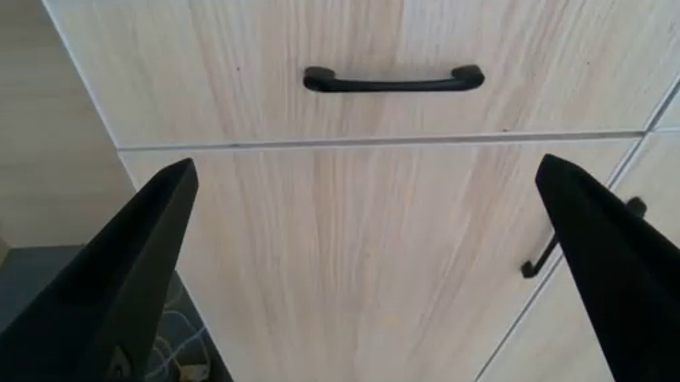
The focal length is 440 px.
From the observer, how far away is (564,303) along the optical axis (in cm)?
74.2

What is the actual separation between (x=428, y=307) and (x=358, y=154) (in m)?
0.388

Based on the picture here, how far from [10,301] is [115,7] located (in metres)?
1.206

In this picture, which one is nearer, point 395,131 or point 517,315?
point 395,131

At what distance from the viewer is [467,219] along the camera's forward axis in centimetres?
52.0

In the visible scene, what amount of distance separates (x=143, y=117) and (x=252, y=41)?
4.47 inches

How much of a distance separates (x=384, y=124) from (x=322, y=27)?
108 millimetres

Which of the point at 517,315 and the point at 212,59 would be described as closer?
the point at 212,59

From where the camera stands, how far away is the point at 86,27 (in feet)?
0.947

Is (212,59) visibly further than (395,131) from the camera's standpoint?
No

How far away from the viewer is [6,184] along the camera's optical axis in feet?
3.560

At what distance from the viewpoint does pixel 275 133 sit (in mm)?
379

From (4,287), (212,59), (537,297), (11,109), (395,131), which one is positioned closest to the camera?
(212,59)

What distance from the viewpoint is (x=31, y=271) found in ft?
4.010

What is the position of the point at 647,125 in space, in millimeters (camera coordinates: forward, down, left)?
(441, -66, -308)

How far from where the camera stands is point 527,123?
0.407 m

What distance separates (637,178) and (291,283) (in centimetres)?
44.0

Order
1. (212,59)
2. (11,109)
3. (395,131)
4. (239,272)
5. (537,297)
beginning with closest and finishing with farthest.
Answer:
(212,59), (395,131), (239,272), (537,297), (11,109)

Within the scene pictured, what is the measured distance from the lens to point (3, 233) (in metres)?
1.226

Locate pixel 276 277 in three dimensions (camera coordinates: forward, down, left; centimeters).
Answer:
(57.9, 11.4, 8.2)

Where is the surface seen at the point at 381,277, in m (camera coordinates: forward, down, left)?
(0.605, 0.119, -0.058)

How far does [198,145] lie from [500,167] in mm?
296

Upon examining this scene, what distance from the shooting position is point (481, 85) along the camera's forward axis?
14.38 inches
